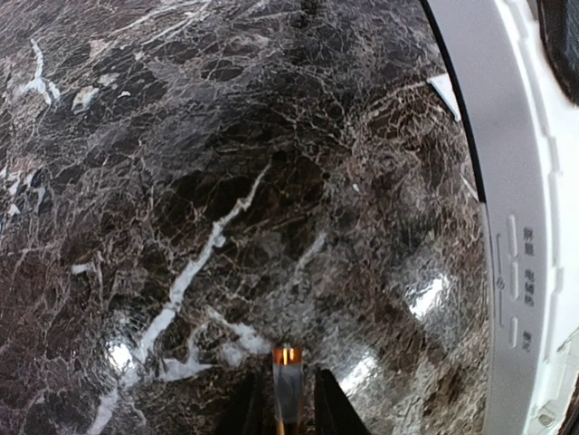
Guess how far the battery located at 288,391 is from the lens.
4.1 in

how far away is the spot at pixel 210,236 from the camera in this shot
4.5 in

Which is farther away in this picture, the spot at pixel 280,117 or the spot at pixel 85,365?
the spot at pixel 280,117

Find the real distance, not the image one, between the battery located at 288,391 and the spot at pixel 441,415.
2.9 in

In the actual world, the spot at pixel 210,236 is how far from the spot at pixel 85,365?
2.9 in

